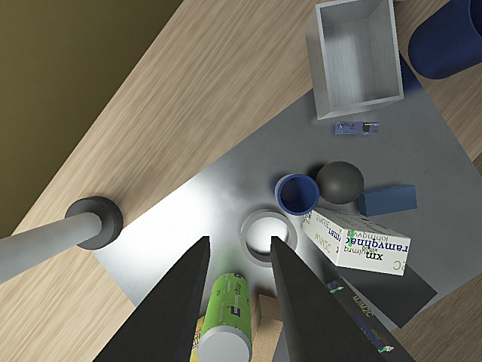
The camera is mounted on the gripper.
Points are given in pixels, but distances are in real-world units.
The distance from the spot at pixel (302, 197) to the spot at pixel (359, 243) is 12.0 centimeters.
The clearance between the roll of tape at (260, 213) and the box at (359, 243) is 1.5 centimeters.
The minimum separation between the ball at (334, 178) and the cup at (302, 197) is 0.7 centimeters.
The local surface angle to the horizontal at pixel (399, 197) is 0 deg.
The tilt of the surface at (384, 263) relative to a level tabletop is 0 deg.
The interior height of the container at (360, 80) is 4.3 centimeters.
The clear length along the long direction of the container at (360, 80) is 13.7 centimeters.
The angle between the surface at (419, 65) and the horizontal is 90 deg.
